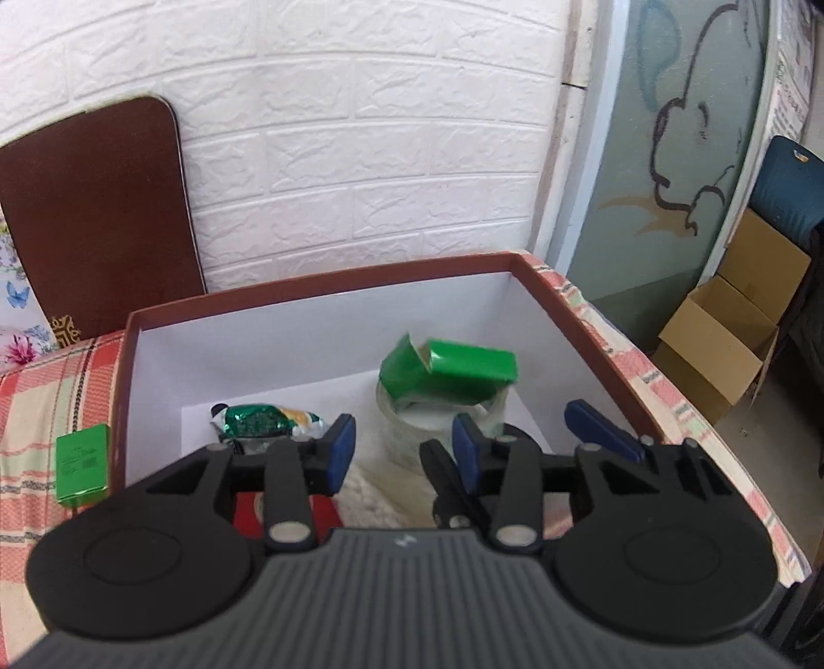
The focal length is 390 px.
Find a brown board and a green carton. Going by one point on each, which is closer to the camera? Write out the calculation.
Brown board: pixel (92, 191), depth ≈ 25.5 cm
Green carton: pixel (456, 372), depth ≈ 21.4 cm
Compare the depths: 21.4 < 25.5
Closer: green carton
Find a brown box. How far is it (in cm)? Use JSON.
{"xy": [716, 347], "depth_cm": 75.7}
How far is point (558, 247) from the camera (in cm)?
58.2
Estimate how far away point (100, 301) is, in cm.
31.7
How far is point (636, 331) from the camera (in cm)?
99.8
